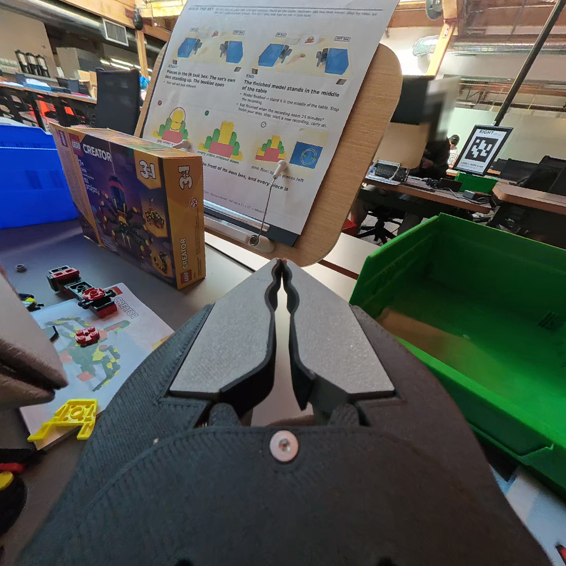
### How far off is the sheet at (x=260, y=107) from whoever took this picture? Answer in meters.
Approx. 0.274 meters

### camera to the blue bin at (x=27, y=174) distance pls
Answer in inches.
Approx. 12.3 inches

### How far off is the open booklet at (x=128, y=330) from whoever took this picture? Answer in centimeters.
Approx. 21.6 centimeters

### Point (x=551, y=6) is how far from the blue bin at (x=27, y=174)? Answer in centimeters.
Approx. 701.0 centimeters

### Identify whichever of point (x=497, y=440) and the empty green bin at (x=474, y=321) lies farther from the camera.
The empty green bin at (x=474, y=321)

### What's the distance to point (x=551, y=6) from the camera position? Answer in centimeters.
Approx. 369.8 centimeters

